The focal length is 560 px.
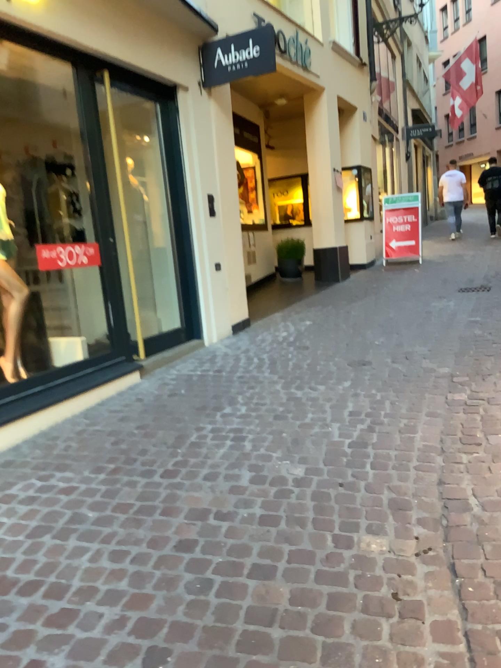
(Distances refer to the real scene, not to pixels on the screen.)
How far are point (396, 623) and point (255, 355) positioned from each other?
3014 millimetres

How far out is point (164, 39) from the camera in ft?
15.1

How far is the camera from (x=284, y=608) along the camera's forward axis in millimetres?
1744

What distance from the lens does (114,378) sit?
12.8 ft

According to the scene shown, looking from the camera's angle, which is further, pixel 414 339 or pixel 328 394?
pixel 414 339

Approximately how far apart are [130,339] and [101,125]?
62.6 inches

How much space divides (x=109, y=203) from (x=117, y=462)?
2.05m

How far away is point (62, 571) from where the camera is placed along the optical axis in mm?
2004

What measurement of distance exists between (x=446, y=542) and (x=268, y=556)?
2.11 feet

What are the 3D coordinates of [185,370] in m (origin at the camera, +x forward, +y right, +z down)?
(4.34, -0.50, 0.34)

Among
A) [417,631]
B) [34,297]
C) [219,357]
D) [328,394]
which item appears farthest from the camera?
[219,357]

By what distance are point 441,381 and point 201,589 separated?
2351mm

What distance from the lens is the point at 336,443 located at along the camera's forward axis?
2881 mm

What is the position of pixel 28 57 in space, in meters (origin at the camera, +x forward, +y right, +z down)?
(3.52, -1.40, -1.70)

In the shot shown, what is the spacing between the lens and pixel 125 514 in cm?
237

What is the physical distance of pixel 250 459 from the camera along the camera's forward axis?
109 inches

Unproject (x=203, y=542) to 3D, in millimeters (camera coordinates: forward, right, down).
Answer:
(2123, -175, 825)

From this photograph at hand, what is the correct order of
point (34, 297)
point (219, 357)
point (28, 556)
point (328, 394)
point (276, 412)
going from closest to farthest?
point (28, 556), point (276, 412), point (328, 394), point (34, 297), point (219, 357)

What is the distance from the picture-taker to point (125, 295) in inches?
163

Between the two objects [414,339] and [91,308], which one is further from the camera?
[414,339]

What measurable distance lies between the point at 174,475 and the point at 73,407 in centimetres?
119

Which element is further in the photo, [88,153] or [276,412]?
[88,153]

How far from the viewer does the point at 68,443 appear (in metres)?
3.16
